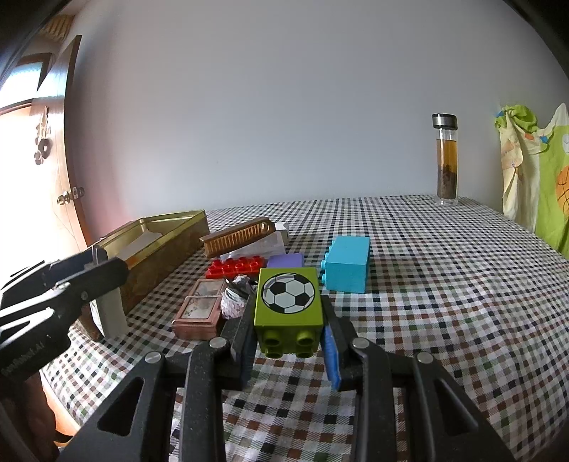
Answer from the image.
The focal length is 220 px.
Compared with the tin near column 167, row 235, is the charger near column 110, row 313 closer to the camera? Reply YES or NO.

YES

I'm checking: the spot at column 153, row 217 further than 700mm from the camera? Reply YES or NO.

NO

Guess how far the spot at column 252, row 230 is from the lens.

26.4cm

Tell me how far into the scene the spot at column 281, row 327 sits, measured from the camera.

9.1cm

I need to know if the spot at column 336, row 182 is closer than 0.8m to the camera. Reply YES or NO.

YES

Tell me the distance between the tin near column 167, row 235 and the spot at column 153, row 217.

19.7cm

